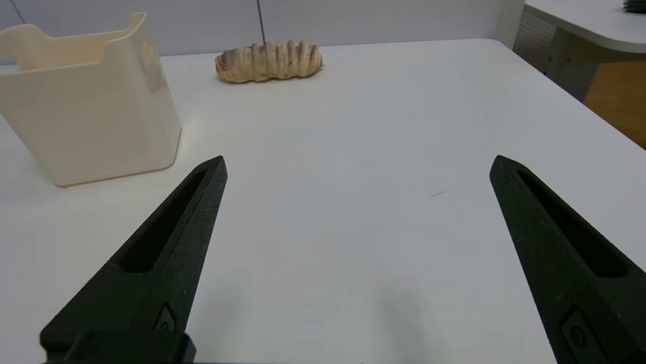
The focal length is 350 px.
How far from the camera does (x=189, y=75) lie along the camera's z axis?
0.547 meters

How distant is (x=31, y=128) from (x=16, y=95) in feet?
0.100

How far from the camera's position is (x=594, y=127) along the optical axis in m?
0.359

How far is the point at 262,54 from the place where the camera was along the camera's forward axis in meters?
0.484

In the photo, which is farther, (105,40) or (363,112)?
(363,112)

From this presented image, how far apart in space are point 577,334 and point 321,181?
0.250m

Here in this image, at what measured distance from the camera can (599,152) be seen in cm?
32.4

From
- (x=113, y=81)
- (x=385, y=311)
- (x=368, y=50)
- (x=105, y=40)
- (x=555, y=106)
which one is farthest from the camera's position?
(x=368, y=50)

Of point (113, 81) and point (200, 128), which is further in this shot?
point (200, 128)

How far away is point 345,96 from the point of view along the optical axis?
0.452m

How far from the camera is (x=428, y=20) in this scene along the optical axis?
585 millimetres

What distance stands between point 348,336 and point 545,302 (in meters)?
0.136

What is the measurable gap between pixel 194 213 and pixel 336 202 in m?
0.204

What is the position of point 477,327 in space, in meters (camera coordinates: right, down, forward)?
(0.089, 0.084, 0.197)

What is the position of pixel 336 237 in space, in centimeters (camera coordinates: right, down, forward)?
(1.0, 4.1, 26.0)

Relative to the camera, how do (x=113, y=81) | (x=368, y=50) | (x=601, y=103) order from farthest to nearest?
(x=601, y=103)
(x=368, y=50)
(x=113, y=81)

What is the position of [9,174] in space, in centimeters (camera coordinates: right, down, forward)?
(-31.7, -0.7, 35.2)

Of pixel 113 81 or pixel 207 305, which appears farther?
pixel 113 81

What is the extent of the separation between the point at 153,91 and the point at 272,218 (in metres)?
0.169

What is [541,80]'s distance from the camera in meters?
0.455

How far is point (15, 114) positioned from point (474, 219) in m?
0.370

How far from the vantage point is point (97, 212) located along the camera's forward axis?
11.78 inches

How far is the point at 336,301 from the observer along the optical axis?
0.713 feet
